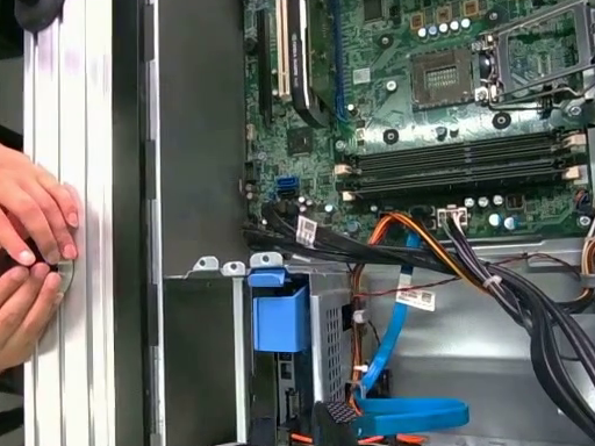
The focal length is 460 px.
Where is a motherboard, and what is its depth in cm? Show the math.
Position in the image: (420, 88)
Endpoints: (246, 101), (587, 101)
Size in pixels = 587 − 246 = 341 px
True size ≈ 24.8 cm
Distance = focal length × true size ÷ size in pixels = 460 × 24.8 ÷ 341 = 33.5 cm
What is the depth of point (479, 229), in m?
0.316
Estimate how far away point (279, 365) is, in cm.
22.6
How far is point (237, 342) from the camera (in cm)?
23.4
